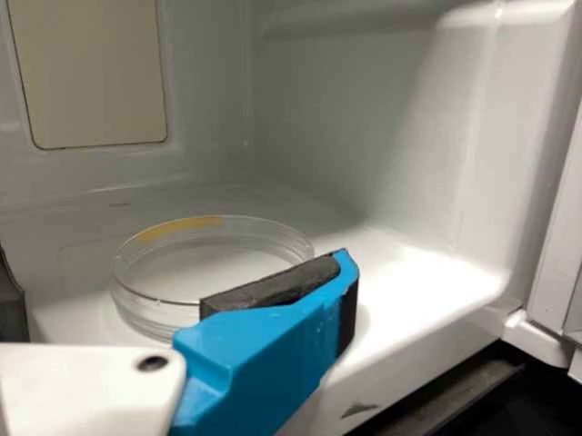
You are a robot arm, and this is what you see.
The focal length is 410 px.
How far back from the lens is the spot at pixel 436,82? Close to 21.2 centimeters.
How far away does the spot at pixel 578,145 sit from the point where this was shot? Maybe 17.1 centimeters.
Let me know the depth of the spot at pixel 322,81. Looks like 29.5 centimeters.
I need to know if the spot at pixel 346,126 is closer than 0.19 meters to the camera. nope
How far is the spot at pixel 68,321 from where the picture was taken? Close to 17.7 centimeters.
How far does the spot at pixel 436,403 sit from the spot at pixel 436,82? Roughly 15.7 centimeters.
